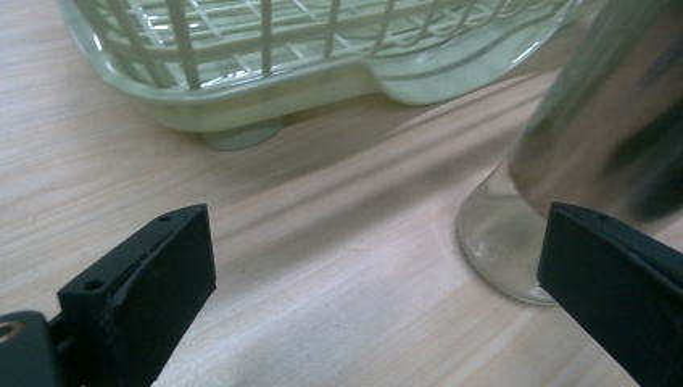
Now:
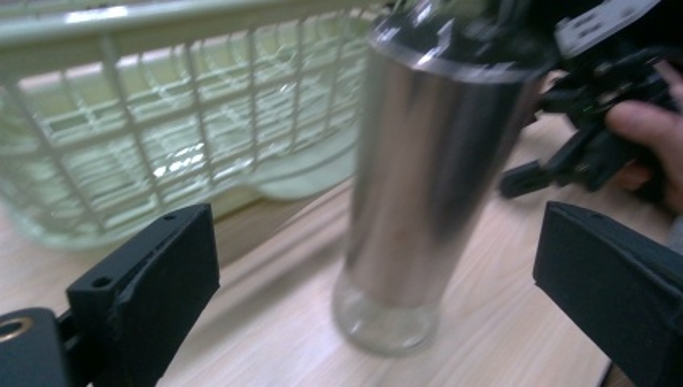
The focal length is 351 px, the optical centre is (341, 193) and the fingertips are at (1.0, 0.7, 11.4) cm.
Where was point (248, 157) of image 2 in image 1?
[377, 27]
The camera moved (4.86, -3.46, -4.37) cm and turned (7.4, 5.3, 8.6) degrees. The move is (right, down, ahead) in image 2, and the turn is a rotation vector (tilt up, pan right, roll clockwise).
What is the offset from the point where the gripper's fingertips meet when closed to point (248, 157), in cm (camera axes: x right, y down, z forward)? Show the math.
In image 1: (377, 27)
Lens distortion: small
Without the rotation = (377, 27) rotated by (-7.4, -5.3, -8.6) degrees = (323, 79)
Shift in y = 79 - 157 = -78 px
Pixels from centre = 79 - 193 = -114 px
Depth = (focal length × move down - pixels from centre × move ahead) / shift = (351 × (-3.46) - (-114) × (-4.37)) / (-78) = (-1214.46 - 498.18) / (-78) = -1712.64 / (-78) = 22.0 cm
Right of the camera = (x - centre x) × depth / focal length = (248 - 341) × 22.0 / 351 = -5.8 cm
Down from the camera = (y - centre y) × depth / focal length = (157 - 193) × 22.0 / 351 = -2.3 cm
Offset = (right, down, depth) - fingertips = (-5.8, -2.3, 22.0) - (1.0, 0.7, 11.4) = (-6.8, -3.0, 10.6) cm
If I closed now, would that point be between the fingertips? no
